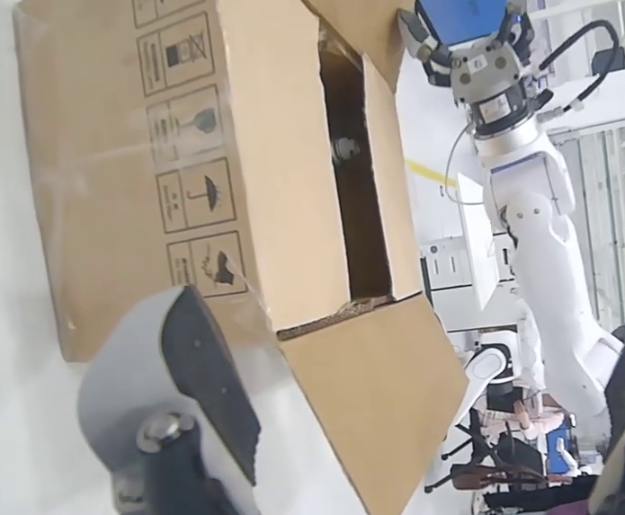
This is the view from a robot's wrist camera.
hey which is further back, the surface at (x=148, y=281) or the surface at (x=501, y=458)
surface at (x=501, y=458)

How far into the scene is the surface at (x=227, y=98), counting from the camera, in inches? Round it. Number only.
10

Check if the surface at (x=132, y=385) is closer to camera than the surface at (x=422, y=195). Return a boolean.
True

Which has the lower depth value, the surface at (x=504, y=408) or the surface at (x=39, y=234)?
surface at (x=39, y=234)

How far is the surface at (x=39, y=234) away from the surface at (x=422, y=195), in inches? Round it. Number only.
137

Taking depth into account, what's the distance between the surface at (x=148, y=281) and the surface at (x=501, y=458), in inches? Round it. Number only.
122

